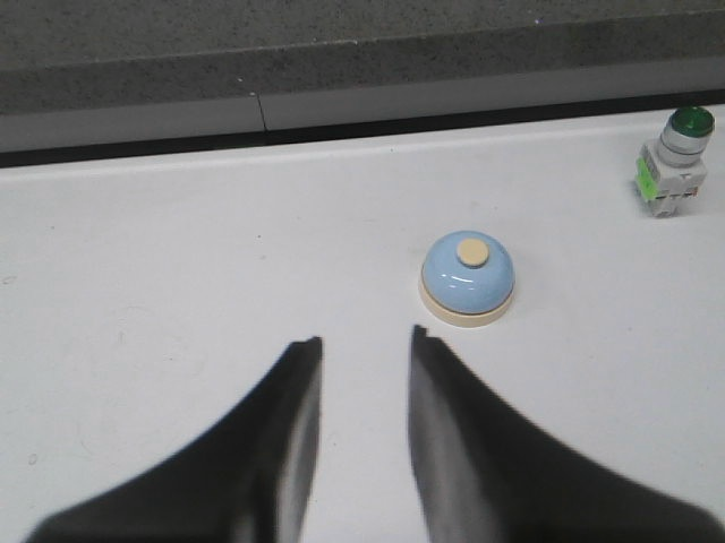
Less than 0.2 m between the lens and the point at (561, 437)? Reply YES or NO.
NO
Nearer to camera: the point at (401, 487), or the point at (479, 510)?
The point at (479, 510)
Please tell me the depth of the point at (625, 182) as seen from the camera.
0.428 m
